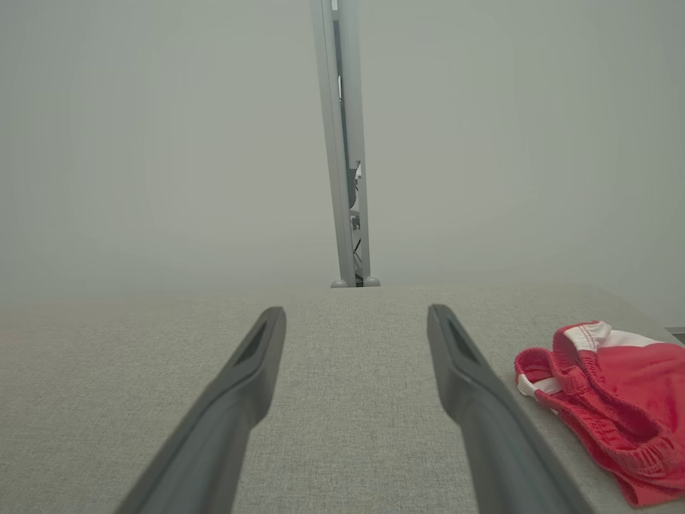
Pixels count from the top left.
How far is the spot at x=574, y=327 to the spot at x=399, y=279? Answer in a sentence. -> The 3D distance between the spot at x=574, y=327 and the spot at x=399, y=279 comes to 21.4 inches.
How far is the spot at x=388, y=94 to the spot at x=668, y=260? Answer in a sentence. -> The 3D distance between the spot at x=388, y=94 and the spot at x=668, y=260 comes to 27.5 inches.
How far is the spot at x=377, y=76 to the spot at x=268, y=268? Answer in a sentence. -> The 3D distance between the spot at x=377, y=76 and the spot at x=268, y=268 comes to 17.8 inches.
